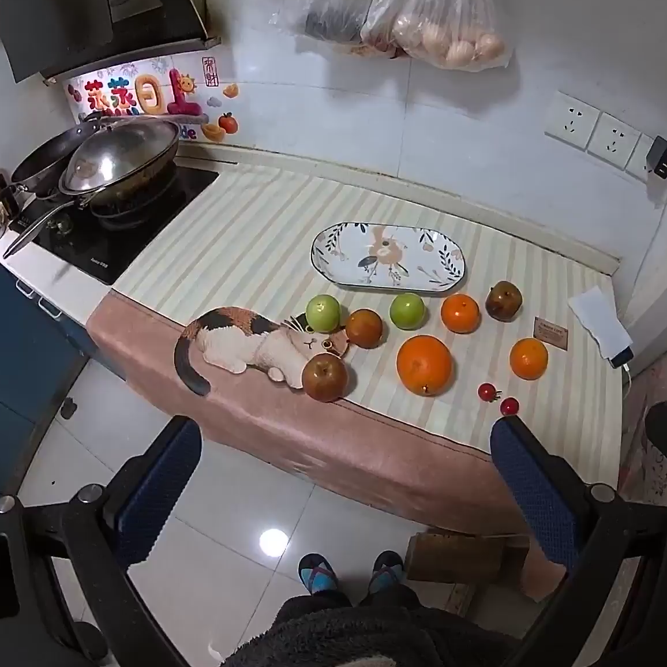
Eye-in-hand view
Determine the physical width of the brown apple at (323,374). (Unit: inches) Round it. About 2in.
Find the real distance, not the image one, between the brown apple at (323,374) and the green apple at (323,311). (Unit: inches) Round it. About 4in.
How long is the plate in actual size? (Unit: inches) Round it. About 11in.
